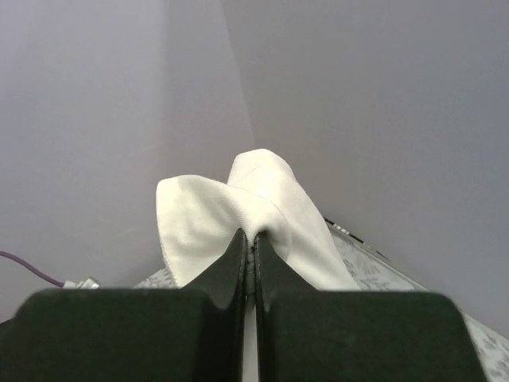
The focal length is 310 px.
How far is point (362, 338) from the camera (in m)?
0.030
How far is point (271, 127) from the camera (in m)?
0.890
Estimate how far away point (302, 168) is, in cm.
88.1
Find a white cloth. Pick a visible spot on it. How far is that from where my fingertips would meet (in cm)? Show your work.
Where the fingertips would meet: at (251, 234), depth ≈ 14.9 cm
White cloth: at (202, 211), depth ≈ 17.0 cm
Ahead = object depth - fingertip depth = 17.0 - 14.9 = 2.1 cm
Right of the fingertips ≈ -2.7 cm
Down from the fingertips ≈ -1.0 cm
Total distance = √(ahead² + right² + down²) = √(2.1² + (-2.7)² + (-1.0)²) = 3.6 cm
